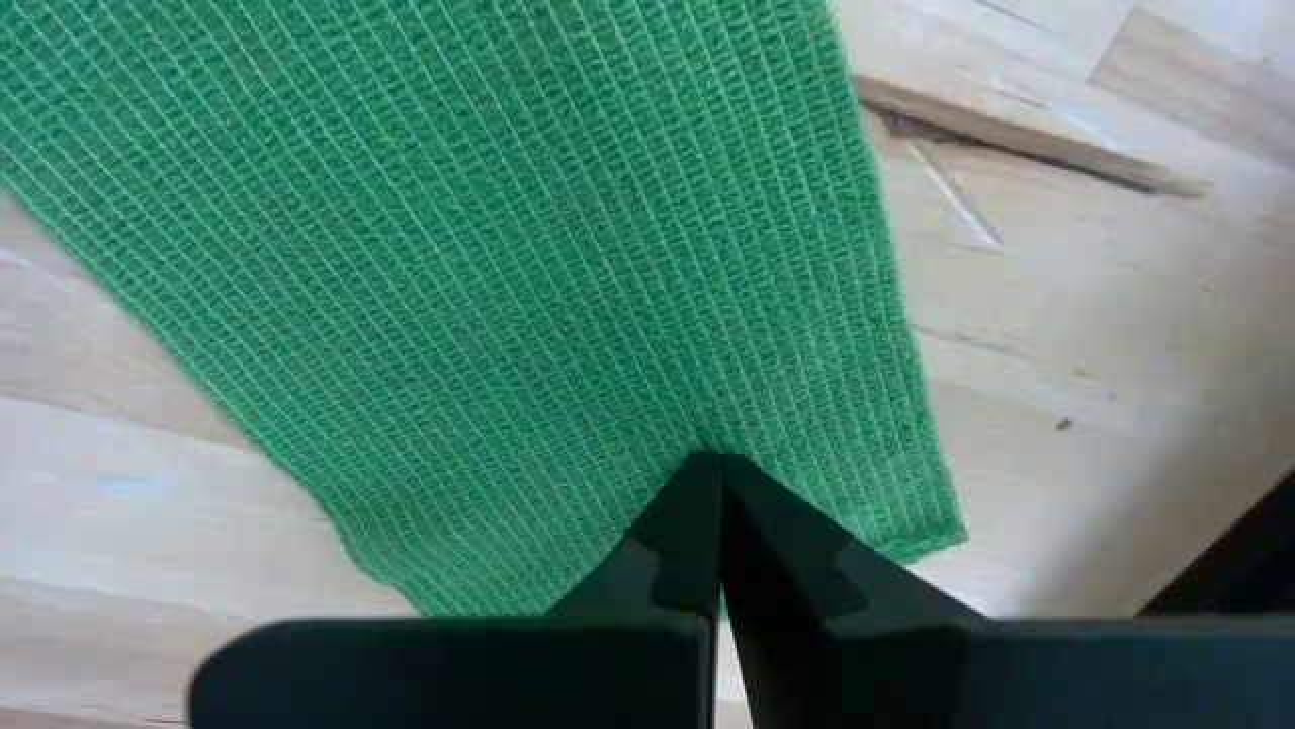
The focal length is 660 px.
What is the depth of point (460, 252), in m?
0.089
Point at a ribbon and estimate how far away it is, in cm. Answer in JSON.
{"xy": [468, 266], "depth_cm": 9.0}
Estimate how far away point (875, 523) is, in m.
0.118
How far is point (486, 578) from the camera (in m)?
0.122
